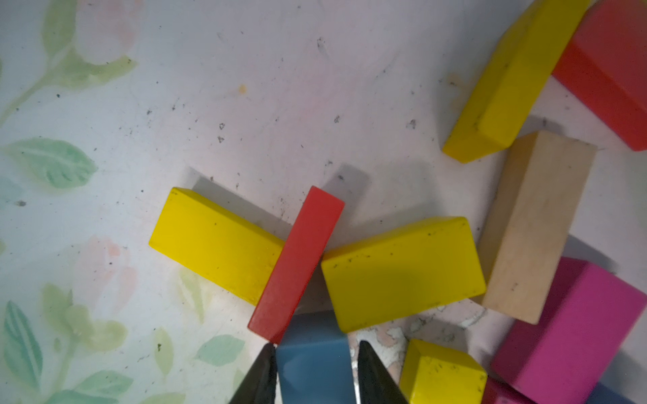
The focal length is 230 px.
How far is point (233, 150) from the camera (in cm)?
11.6
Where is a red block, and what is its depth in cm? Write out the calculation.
Position in the image: (297, 262)
Edges: (279, 258), (312, 273)
Apparent span = sqrt((312 - 279)**2 + (273 - 258)**2) = 36 px
Physical span ~ 1.5 cm
Depth = focal length * physical span / apparent span = 230 * 1.5 / 36 = 9.6 cm
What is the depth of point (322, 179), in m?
0.115
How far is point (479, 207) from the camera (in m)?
0.110
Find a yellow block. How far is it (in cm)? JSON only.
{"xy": [403, 273], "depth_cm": 8.9}
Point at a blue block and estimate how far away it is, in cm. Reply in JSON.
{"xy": [315, 360], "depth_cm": 8.5}
